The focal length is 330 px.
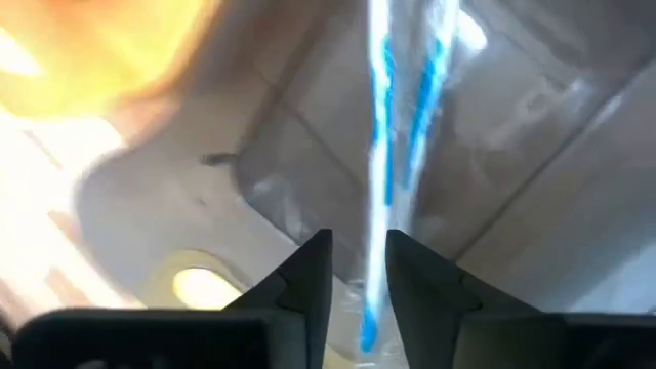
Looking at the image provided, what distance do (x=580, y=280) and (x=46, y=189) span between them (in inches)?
12.04

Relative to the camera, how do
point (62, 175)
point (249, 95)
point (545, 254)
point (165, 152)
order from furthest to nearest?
point (62, 175) > point (165, 152) > point (249, 95) > point (545, 254)

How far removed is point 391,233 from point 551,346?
0.217ft

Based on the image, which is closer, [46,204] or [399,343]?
[399,343]

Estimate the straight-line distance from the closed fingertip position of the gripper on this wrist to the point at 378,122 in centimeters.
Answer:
6.4

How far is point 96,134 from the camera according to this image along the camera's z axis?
0.198 m

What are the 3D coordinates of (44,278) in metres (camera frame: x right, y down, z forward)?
(-0.200, 0.065, 0.233)

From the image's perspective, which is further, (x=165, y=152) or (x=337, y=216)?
(x=165, y=152)

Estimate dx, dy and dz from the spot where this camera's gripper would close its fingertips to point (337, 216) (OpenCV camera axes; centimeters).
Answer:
(-0.5, -0.3, 5.7)

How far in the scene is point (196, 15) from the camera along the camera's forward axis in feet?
0.537

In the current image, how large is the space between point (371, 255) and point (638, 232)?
4.31 inches

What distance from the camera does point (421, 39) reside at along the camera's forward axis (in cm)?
13.6

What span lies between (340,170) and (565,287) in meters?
0.112

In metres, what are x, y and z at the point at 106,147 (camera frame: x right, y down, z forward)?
(-0.132, -0.023, 0.198)

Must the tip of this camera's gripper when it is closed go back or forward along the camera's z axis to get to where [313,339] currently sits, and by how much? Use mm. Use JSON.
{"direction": "back", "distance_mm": 43}

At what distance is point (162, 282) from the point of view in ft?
0.672

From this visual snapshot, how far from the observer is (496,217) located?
0.481 feet

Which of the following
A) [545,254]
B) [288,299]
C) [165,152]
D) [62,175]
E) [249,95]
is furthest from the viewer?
[62,175]

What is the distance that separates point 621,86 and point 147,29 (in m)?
0.217

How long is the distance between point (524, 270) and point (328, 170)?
0.099m

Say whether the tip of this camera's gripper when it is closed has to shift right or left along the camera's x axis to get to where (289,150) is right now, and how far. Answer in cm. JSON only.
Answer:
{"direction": "left", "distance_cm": 2.9}

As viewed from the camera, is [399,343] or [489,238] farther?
[399,343]

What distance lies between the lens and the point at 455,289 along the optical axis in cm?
6.6

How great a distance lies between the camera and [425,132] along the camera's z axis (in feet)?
0.478

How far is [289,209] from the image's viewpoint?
0.565 ft

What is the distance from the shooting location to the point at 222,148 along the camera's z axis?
17.5 cm

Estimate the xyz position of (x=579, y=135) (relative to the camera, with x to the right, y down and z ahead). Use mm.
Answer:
(101, -20, 133)
